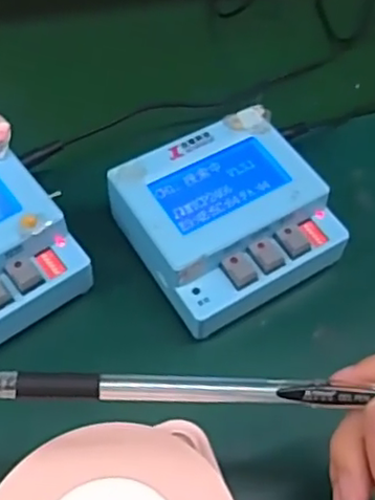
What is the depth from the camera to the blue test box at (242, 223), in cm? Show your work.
Opposite edges: (142, 262), (310, 165)
Physical size across the view ≈ 11.0 cm
Size in pixels = √((310 - 142)² + (262 - 165)²) = 194 px
Focal length ≈ 650 px
Depth = focal length × physical size / size in pixels = 650 × 11.0 / 194 = 36.9 cm
